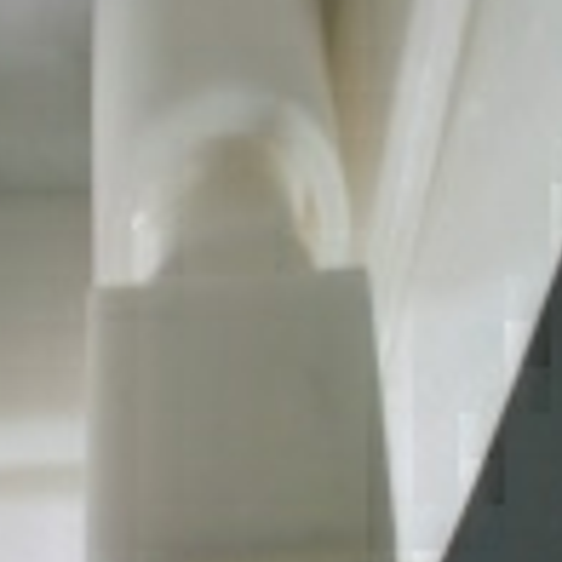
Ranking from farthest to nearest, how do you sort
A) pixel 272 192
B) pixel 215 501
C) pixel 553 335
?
pixel 553 335 > pixel 272 192 > pixel 215 501

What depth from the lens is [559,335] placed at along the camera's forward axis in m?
0.186

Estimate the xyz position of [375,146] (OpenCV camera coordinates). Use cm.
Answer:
(1.2, -1.0, 11.7)

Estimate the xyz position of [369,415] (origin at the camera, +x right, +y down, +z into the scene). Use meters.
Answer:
(0.008, 0.007, 0.082)

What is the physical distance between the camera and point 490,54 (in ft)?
0.358

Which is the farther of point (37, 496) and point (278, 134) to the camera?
point (37, 496)

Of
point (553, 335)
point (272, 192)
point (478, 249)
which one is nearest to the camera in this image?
point (272, 192)

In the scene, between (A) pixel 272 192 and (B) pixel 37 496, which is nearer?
(A) pixel 272 192

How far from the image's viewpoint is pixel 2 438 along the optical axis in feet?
0.416

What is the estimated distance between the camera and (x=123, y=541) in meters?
0.077

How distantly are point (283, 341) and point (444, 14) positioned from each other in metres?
0.035

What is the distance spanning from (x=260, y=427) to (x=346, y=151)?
53 millimetres

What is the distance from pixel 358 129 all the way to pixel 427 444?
3.4 cm

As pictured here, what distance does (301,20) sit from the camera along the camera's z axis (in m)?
0.120

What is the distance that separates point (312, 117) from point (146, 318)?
0.034m

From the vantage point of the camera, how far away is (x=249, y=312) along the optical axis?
0.271ft

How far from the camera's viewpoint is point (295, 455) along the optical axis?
0.263 ft

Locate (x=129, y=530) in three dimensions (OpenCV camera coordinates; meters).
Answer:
(-0.013, 0.012, 0.077)

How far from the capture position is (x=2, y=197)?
5.54 inches

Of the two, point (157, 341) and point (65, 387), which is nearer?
point (157, 341)

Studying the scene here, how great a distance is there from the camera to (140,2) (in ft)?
0.386

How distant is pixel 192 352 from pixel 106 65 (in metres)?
0.047
